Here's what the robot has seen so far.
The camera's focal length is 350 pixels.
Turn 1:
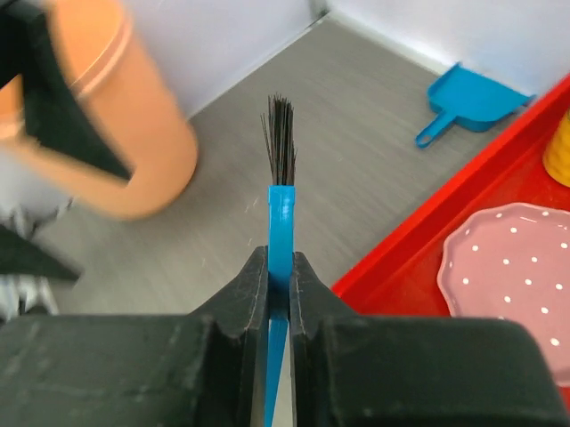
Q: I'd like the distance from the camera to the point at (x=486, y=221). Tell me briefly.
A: Around 421 mm.
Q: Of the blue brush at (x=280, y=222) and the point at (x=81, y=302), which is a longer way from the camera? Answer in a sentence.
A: The point at (x=81, y=302) is further away.
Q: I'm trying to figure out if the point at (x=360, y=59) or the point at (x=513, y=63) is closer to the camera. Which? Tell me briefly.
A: Closer: the point at (x=513, y=63)
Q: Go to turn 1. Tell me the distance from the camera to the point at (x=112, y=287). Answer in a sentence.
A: It's roughly 515 mm from the lens.
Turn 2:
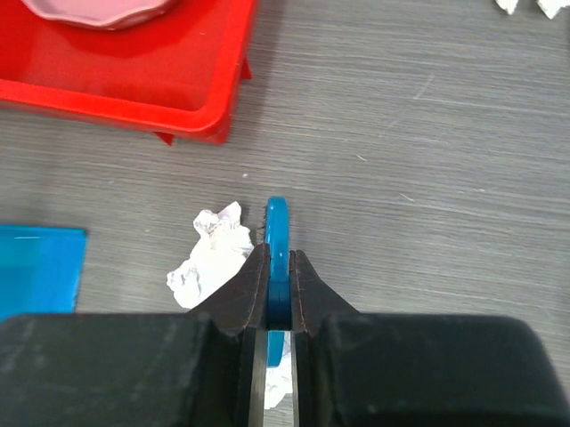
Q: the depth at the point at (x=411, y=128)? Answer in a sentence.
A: Its depth is about 283 mm.
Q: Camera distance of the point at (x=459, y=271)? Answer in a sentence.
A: Its depth is about 266 mm.
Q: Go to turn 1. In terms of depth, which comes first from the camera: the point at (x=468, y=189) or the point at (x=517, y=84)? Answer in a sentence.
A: The closer one is the point at (x=468, y=189).
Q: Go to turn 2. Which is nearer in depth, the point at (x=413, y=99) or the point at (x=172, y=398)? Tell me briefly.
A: Closer: the point at (x=172, y=398)
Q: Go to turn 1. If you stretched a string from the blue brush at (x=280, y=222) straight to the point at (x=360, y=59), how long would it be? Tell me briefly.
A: Best guess: 602 mm.
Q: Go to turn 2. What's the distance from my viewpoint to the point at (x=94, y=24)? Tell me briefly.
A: Depth: 283 mm.
